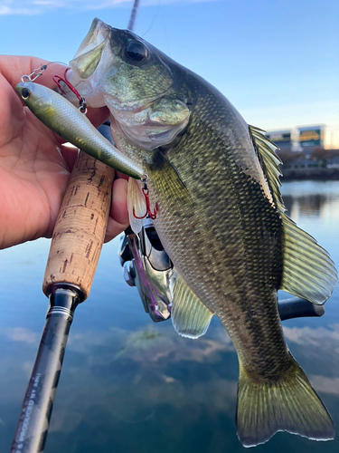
Check whether the width of the cork rod handle is under 2.2 centimeters.
[A] Yes
[B] No
[B]
farther from camera: the cork rod handle or the silver minnow lure?
[A] the cork rod handle
[B] the silver minnow lure
[A]
So how long's the silver minnow lure?
[A] 8.9 centimeters
[B] 68.4 centimeters
[C] 34.7 centimeters
[D] 17.6 centimeters
[A]
